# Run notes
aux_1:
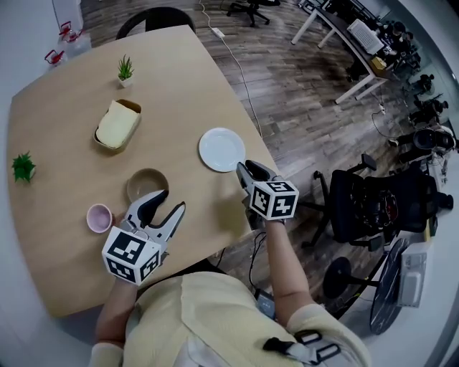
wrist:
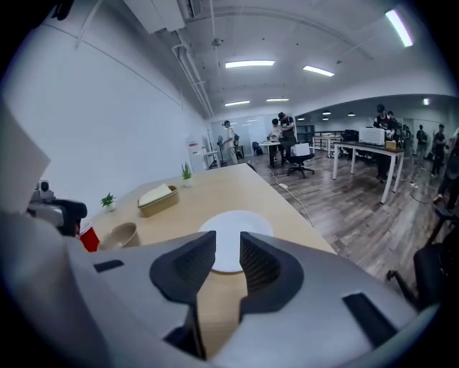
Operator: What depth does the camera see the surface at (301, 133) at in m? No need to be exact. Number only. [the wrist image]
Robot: 4.6
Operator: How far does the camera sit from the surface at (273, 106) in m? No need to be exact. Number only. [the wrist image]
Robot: 4.6
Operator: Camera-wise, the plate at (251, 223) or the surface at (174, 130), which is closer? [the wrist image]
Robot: plate at (251, 223)
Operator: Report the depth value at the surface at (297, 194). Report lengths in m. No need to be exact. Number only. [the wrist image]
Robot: 1.6
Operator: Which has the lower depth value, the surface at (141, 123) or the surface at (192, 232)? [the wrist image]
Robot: surface at (192, 232)
